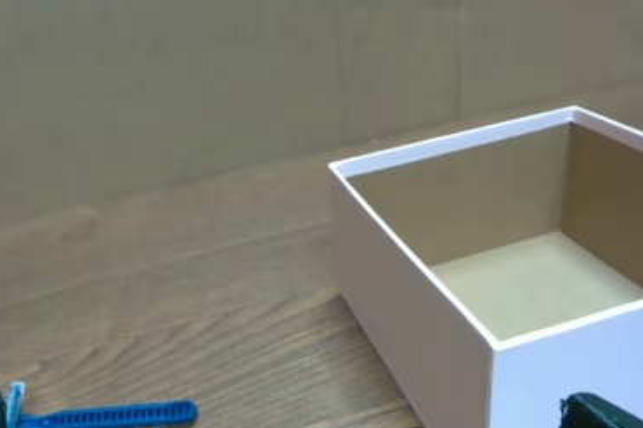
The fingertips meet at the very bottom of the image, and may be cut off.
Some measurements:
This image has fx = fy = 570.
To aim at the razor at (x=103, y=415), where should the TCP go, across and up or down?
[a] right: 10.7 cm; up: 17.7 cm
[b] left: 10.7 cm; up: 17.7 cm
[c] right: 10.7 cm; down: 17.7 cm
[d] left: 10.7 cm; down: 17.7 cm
d
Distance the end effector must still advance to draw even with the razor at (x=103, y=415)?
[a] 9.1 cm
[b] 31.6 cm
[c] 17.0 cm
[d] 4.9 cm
c
